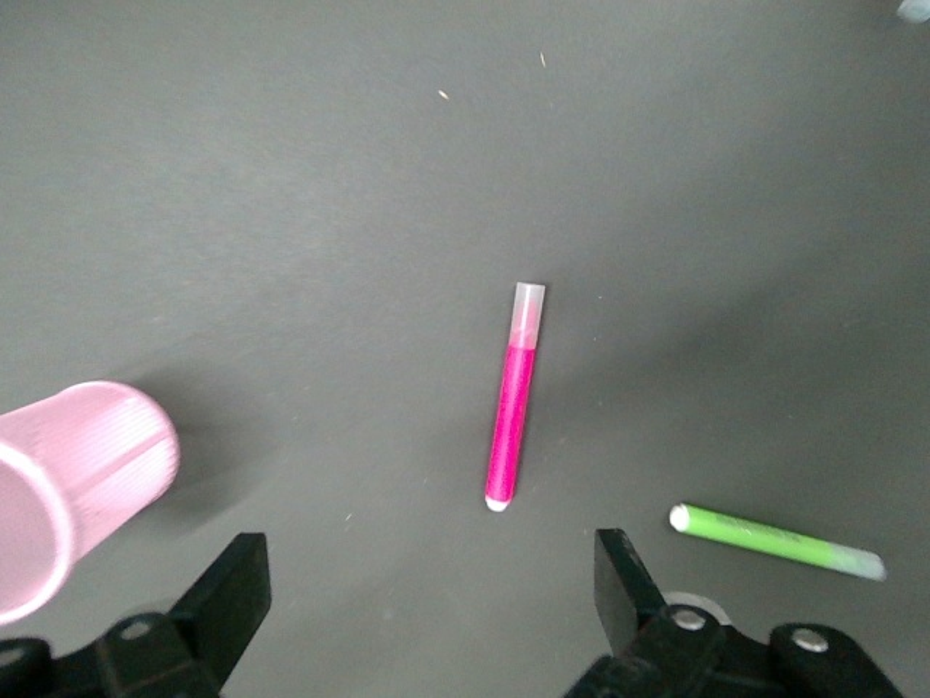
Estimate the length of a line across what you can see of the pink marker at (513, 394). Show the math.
Real size ≈ 13.4 cm
Endpoints: (496, 511), (531, 284)
Apparent size = sqrt((531 - 496)^2 + (511 - 284)^2) = 230 px
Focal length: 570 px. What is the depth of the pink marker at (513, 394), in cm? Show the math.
Distance from the camera = focal length * real size / apparent size = 570 * 13.4 / 230 = 33.2 cm
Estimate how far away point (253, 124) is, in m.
0.299
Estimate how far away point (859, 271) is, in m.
0.317
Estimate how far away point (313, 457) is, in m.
0.335
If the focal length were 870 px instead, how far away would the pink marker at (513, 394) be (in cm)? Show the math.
Distance from the camera = focal length * real size / apparent size = 870 * 13.4 / 230 = 50.7 cm
